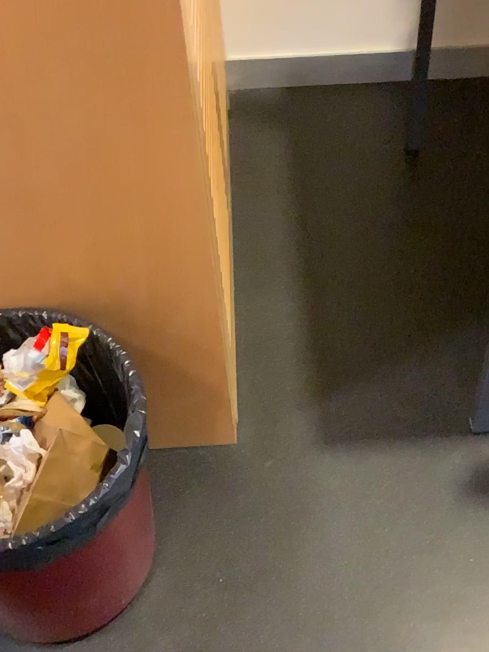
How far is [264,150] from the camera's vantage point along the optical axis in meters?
1.98

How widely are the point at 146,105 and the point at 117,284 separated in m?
0.30

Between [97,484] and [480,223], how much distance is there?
1048mm

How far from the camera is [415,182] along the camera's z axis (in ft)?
6.18

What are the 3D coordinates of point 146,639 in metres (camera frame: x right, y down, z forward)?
(-0.14, 0.46, 1.27)

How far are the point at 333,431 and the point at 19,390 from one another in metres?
0.57

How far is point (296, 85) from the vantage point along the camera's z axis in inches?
83.4

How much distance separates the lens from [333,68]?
2101 millimetres

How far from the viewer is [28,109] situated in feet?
3.15

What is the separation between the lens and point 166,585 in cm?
132

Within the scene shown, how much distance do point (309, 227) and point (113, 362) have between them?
74 cm

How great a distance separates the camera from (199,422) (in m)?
1.44

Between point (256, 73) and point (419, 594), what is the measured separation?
133cm

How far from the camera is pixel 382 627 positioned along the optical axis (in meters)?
1.25

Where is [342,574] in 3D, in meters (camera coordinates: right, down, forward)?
(0.15, 0.38, 1.31)

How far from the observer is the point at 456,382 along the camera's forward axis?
5.05 ft

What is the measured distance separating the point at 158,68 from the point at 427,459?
818 millimetres

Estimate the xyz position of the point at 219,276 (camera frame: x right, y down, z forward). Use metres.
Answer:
(-0.03, -0.07, 1.19)
